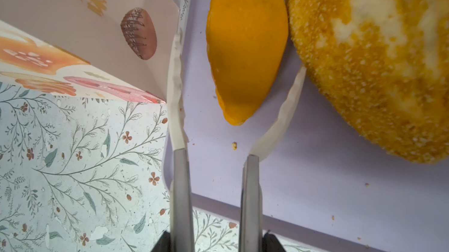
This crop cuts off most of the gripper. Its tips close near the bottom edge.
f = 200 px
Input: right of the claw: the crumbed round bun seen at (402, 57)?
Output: Yep
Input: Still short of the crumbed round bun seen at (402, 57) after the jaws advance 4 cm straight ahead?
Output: Yep
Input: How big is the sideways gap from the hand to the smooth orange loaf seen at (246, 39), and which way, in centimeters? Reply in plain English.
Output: The off-center distance of the smooth orange loaf seen at (246, 39) from the gripper centerline is 2.4 cm to the right.
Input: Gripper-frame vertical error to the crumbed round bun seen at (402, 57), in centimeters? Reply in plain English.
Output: The TCP, moving up or down in gripper coordinates to center on the crumbed round bun seen at (402, 57), needs to go 7.1 cm up.
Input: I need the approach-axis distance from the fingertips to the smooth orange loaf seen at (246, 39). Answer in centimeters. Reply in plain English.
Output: Ignoring sideways offset, the smooth orange loaf seen at (246, 39) is ahead of the fingertips along the gripper's pointing direction by 11.3 cm.
